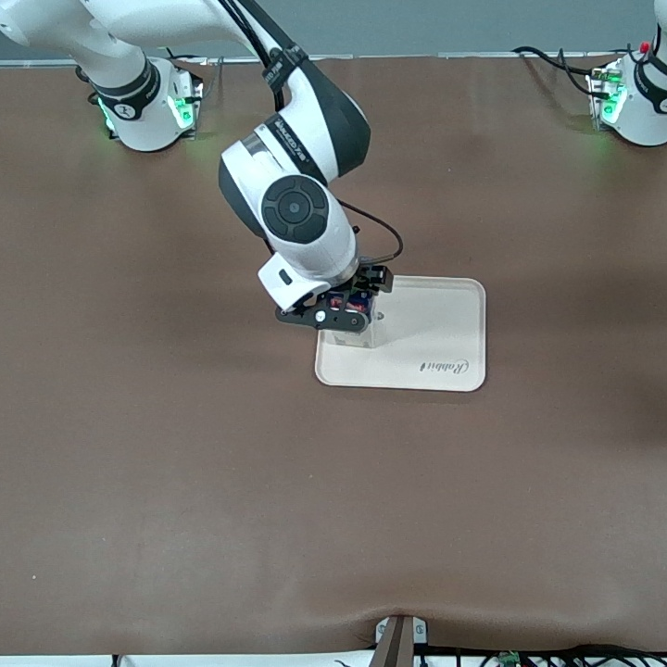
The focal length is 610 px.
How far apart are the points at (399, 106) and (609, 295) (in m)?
0.587
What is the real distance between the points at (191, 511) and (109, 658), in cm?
23.9
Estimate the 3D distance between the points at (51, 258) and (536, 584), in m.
1.081
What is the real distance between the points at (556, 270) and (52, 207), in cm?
102.2
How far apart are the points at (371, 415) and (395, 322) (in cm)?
17.9
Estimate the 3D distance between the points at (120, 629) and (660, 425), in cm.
95.3
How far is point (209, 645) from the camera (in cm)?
95.7
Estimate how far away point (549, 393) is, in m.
1.082
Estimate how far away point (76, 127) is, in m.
1.310
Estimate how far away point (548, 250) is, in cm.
118.5
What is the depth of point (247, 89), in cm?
133.4
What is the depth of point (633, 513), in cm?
101.0
